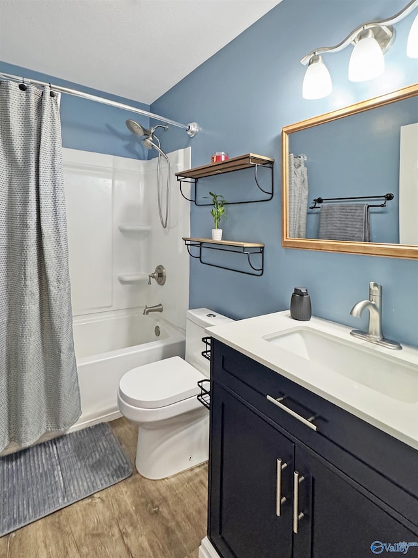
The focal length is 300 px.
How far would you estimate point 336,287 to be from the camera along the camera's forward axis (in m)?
1.28

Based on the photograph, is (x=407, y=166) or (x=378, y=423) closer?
(x=378, y=423)

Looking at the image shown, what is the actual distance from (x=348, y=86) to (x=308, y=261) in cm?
71

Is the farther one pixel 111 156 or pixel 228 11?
pixel 111 156

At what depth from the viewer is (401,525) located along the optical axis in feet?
1.99

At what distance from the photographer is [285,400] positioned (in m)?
0.85

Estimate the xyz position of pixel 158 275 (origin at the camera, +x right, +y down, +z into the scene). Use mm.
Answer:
(-437, -28, 2617)

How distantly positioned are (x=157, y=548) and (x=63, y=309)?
1229 mm

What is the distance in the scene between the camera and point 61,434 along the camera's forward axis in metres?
1.91

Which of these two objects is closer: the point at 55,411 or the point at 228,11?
the point at 228,11

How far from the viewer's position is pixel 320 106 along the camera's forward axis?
129 centimetres

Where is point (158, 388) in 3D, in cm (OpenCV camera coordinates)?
(-26, 56, 157)

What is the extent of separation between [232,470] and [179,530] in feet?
1.87

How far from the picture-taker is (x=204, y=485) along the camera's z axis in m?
1.59

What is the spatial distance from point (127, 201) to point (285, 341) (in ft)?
6.73

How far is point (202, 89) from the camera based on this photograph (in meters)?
2.01

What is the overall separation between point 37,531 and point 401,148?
211 cm

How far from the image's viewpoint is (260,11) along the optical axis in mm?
1515

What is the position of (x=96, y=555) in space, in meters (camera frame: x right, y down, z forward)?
(-0.46, 1.12, 1.24)

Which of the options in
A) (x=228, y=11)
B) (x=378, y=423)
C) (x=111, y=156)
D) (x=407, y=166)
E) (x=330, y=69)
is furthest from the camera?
(x=111, y=156)

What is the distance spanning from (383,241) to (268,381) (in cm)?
66

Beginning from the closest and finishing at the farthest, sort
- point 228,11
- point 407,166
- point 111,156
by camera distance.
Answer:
point 407,166 < point 228,11 < point 111,156

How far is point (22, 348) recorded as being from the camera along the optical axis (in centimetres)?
165
